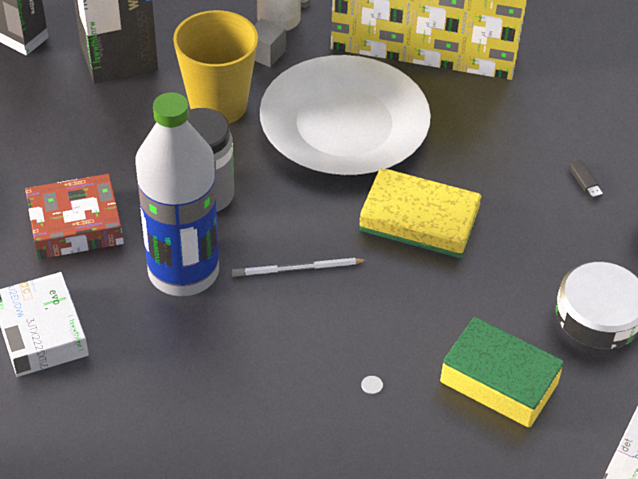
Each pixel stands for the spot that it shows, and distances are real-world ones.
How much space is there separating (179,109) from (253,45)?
28.3cm

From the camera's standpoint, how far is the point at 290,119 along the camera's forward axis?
57.99 inches

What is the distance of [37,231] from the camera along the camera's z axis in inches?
52.45

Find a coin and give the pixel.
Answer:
(372, 385)

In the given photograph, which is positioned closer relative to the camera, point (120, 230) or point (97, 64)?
point (120, 230)

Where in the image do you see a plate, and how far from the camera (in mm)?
[344,114], 1484 mm

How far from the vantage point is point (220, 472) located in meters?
1.194

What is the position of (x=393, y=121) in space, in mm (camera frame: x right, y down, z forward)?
(81, -128, 1478)

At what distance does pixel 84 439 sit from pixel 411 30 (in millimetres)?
594

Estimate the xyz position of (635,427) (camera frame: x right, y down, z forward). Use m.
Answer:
(0.277, 0.164, 1.192)

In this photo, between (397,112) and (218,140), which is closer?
(218,140)

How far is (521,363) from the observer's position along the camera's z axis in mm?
1235

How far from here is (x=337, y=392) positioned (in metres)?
1.252

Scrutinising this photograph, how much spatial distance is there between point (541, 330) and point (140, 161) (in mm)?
413

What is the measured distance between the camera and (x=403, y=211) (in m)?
1.364

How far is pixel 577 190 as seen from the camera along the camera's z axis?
142.5 cm

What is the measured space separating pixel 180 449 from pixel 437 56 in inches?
22.35

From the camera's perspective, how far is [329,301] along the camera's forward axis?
4.333 ft
